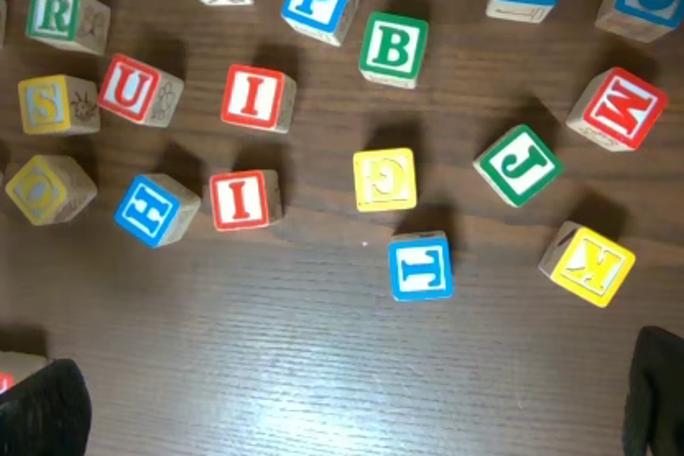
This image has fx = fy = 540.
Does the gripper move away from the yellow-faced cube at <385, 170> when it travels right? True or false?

false

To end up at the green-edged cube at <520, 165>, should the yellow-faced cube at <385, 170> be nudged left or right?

right

